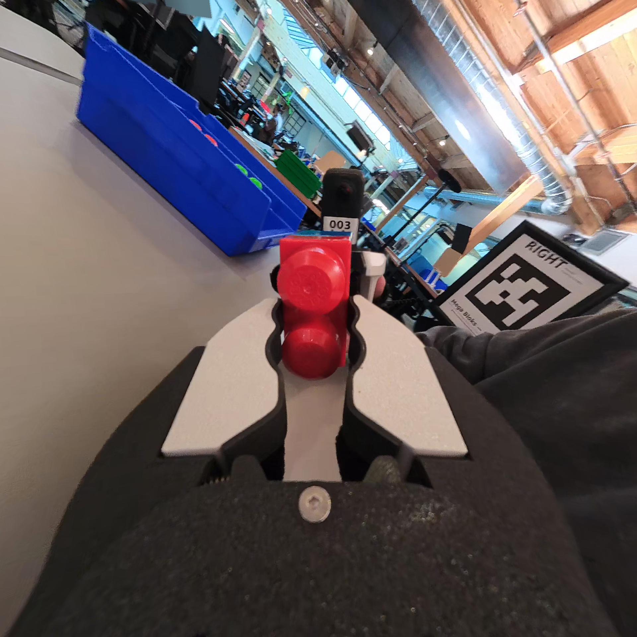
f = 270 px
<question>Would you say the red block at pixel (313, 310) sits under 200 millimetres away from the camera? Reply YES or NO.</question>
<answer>YES</answer>
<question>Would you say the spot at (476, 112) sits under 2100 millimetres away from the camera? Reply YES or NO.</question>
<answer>NO</answer>
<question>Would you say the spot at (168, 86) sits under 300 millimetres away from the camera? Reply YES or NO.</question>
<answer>NO</answer>
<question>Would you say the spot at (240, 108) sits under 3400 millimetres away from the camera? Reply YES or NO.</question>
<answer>NO</answer>
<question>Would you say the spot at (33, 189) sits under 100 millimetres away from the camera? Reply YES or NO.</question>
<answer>NO</answer>
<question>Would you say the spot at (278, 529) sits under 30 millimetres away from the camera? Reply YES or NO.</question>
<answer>NO</answer>
